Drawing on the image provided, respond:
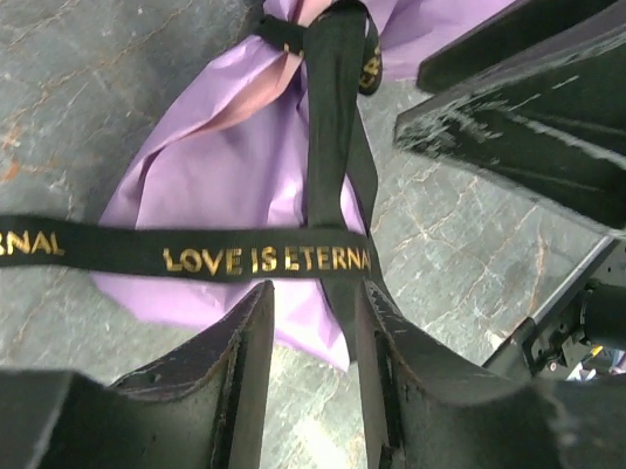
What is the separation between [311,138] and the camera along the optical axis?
0.646ft

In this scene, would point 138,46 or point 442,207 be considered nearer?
point 138,46

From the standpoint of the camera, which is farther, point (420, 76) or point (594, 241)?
point (594, 241)

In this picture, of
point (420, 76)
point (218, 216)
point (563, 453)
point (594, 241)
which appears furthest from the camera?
point (594, 241)

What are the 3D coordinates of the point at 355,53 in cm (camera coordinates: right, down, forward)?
(1.7, -7.2, 18.2)

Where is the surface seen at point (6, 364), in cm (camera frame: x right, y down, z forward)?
(-14.4, 6.1, 21.5)

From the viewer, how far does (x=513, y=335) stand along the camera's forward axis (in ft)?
1.365

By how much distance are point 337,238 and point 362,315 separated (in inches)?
3.92

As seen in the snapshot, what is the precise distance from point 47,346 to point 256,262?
0.115 metres

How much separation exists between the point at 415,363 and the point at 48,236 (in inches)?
7.63

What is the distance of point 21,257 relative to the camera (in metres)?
0.213

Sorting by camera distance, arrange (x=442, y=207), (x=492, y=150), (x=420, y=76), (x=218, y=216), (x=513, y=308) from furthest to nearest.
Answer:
(x=513, y=308)
(x=442, y=207)
(x=218, y=216)
(x=420, y=76)
(x=492, y=150)

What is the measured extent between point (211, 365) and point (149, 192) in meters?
0.136

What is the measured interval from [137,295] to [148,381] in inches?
6.02

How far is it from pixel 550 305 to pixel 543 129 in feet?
1.191

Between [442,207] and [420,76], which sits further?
[442,207]

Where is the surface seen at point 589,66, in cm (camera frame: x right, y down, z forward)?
(7.3, -4.5, 11.9)

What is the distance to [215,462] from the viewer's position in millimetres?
67

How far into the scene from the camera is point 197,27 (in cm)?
25.2

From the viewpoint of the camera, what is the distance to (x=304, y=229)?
0.697 feet

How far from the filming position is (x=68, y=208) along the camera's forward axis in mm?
224

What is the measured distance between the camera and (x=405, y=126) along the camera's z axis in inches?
6.03

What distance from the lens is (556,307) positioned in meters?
0.443
